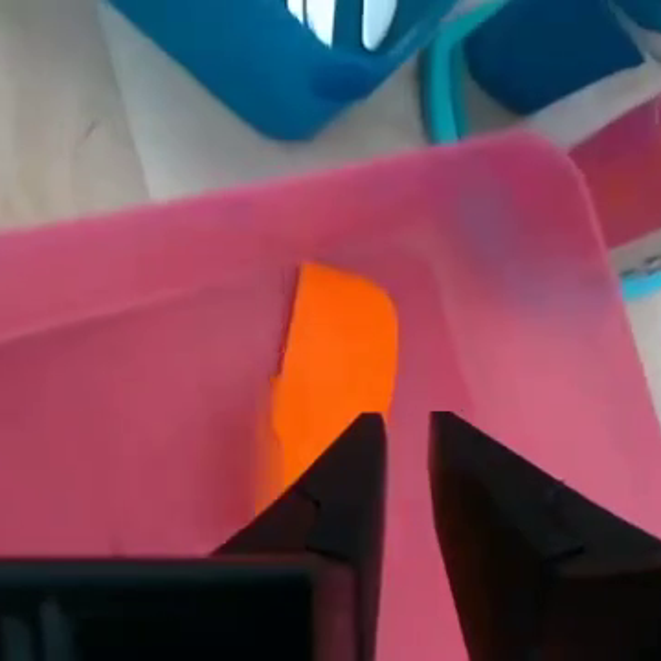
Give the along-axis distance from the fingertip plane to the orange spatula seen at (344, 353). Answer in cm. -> 7.8 cm
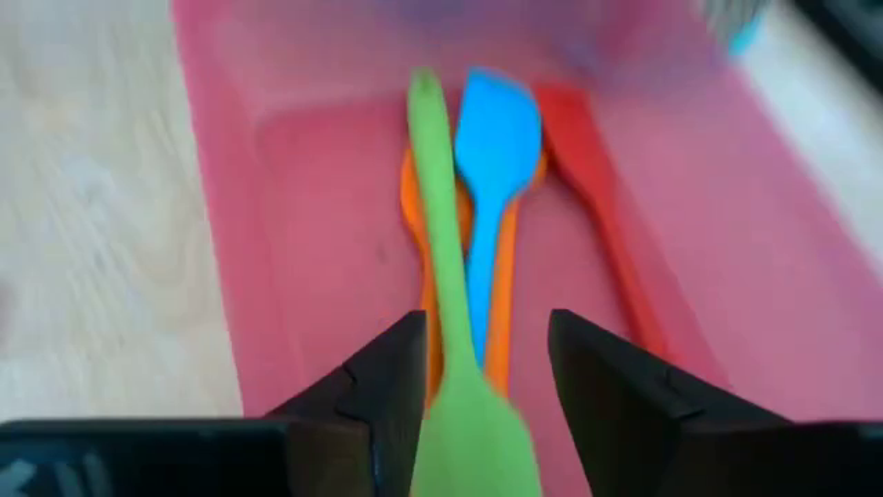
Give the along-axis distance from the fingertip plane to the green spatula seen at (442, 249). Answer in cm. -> 6.2 cm
